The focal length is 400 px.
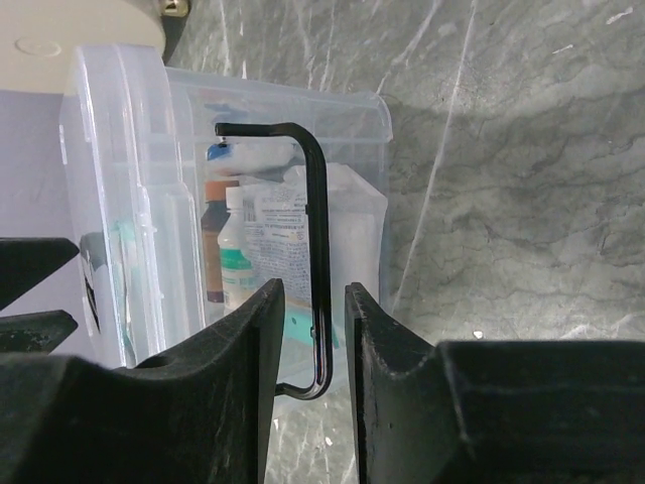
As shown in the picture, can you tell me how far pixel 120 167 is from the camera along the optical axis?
0.128m

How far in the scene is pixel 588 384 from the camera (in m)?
0.032

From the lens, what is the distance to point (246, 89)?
0.489 ft

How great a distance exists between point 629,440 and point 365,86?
213 mm

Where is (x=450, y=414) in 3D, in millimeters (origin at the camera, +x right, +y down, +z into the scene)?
(10, 14, 32)

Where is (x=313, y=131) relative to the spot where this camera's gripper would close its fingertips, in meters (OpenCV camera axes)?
(-0.004, -0.065, 0.026)

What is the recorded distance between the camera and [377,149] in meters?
0.204

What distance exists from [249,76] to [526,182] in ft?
0.809

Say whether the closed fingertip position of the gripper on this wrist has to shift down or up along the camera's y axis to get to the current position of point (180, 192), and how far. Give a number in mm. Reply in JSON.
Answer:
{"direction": "up", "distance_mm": 32}

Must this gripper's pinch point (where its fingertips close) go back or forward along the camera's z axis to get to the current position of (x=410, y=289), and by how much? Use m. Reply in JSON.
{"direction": "forward", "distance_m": 0.060}

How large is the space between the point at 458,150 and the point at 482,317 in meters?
0.075

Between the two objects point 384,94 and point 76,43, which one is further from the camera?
point 76,43

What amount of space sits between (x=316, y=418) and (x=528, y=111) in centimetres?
25.8

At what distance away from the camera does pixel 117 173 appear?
129 millimetres

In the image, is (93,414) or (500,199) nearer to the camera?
(93,414)

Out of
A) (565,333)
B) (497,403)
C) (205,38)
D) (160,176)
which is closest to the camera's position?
(497,403)

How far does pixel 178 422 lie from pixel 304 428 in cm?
29.8

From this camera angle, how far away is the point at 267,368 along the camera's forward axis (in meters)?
0.106

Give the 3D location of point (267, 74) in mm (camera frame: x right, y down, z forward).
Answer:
(-47, -125, 299)

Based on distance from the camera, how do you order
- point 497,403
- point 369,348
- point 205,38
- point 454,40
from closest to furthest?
point 497,403 < point 369,348 < point 454,40 < point 205,38

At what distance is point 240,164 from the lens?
0.232 m

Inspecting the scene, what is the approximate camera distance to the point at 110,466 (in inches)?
1.50

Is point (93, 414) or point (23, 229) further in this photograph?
point (23, 229)

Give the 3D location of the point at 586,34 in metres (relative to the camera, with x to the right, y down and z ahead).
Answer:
(0.086, -0.068, 0.131)

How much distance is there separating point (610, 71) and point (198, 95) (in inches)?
5.38

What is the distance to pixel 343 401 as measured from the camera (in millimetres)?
272

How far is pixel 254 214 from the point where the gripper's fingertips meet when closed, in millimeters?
94
